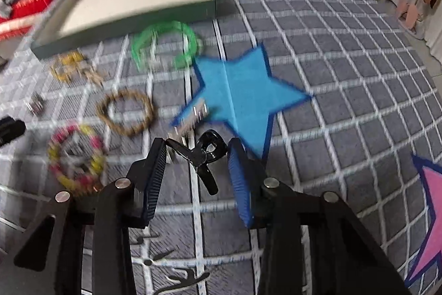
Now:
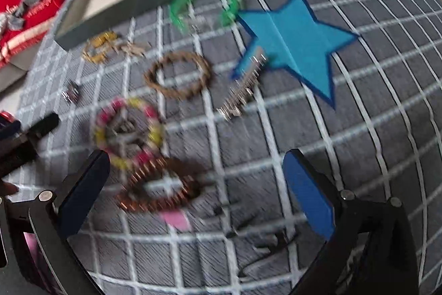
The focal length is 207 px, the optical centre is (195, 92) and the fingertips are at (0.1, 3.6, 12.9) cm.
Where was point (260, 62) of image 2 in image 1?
[199, 115]
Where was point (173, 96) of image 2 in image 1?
[118, 132]
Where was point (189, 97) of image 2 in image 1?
[131, 135]
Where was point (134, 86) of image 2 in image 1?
[88, 114]
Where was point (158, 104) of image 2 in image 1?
[105, 135]
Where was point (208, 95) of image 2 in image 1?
[148, 137]
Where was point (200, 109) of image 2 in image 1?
[138, 148]
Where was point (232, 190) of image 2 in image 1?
[154, 226]
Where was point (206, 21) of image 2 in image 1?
[161, 64]
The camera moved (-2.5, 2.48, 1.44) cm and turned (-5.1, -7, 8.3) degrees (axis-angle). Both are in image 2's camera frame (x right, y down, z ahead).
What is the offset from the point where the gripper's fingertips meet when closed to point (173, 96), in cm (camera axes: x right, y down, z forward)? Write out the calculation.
Same point in image 1: (118, 132)
Lens distortion: too large to triangulate
Depth by eye ≈ 17.2 cm
Right of the camera = (x - centre x) * depth / focal length = (173 - 195) * 17.2 / 207 = -1.8 cm
Down from the camera = (y - centre y) * depth / focal length = (96 - 92) * 17.2 / 207 = 0.3 cm
Offset = (right, down, depth) - fingertips = (-1.8, 0.3, 17.2) - (0.1, 3.6, 12.9) = (-1.9, -3.3, 4.3) cm
If I closed now, would that point be between the fingertips? no
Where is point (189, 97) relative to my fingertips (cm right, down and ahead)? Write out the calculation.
Same point in image 1: (131, 135)
Lens distortion: too large to triangulate
Depth by eye ≈ 16.9 cm
Right of the camera = (x - centre x) * depth / focal length = (189 - 195) * 16.9 / 207 = -0.5 cm
Down from the camera = (y - centre y) * depth / focal length = (97 - 92) * 16.9 / 207 = 0.4 cm
Offset = (right, down, depth) - fingertips = (-0.5, 0.4, 16.9) - (0.1, 3.6, 12.9) = (-0.6, -3.2, 4.0) cm
If I closed now, would that point be between the fingertips? no
